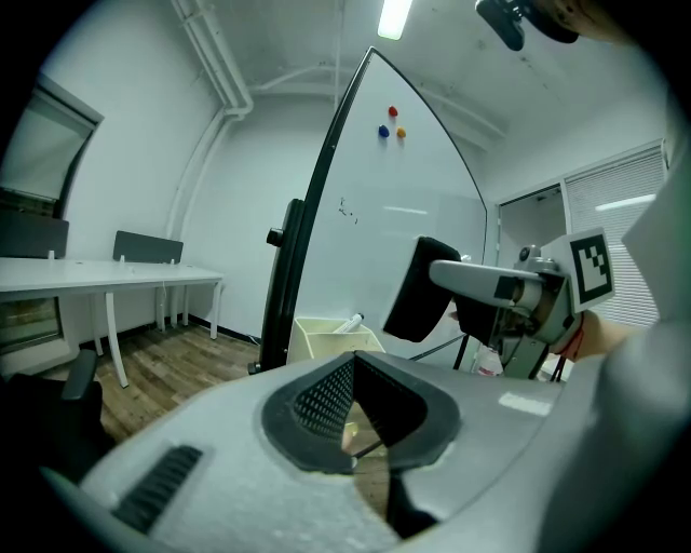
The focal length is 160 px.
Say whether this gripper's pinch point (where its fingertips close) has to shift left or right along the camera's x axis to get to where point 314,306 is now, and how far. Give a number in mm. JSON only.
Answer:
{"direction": "left", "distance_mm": 62}

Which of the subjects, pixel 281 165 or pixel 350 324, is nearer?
pixel 350 324

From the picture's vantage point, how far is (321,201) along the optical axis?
236 millimetres

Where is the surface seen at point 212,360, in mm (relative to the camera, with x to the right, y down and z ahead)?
(-1297, 811, 1176)

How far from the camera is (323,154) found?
0.224m

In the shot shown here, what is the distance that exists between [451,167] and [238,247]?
1.986m

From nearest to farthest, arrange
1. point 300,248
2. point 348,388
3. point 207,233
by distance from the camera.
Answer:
point 348,388 → point 300,248 → point 207,233

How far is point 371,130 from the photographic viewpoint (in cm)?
26.8

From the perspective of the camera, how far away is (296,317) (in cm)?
23.7

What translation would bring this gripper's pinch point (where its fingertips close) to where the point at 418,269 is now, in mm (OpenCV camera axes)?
(61, -59, 43)

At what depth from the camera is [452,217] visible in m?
0.529

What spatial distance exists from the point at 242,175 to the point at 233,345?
1.984 metres

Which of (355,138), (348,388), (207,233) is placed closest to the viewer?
(348,388)

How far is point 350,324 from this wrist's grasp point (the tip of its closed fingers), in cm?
16.8

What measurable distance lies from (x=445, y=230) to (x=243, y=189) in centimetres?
205.9

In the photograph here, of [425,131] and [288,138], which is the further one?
[288,138]

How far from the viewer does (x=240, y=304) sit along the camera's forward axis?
5.462ft

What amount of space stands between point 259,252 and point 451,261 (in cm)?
187.3

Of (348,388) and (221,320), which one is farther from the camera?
(221,320)

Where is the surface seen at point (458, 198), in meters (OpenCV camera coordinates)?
(0.448, -0.315, 0.557)

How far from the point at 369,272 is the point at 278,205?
5.695ft

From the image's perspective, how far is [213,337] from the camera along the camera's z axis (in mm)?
1509

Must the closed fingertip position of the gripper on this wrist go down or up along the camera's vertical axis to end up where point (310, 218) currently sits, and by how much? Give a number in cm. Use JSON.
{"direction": "up", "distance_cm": 13.6}

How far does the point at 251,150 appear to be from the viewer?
5.036 feet

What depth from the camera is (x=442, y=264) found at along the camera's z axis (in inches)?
5.43

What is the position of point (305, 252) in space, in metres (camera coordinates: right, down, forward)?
(-0.063, -0.033, 0.231)

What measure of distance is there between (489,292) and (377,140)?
1.127ft
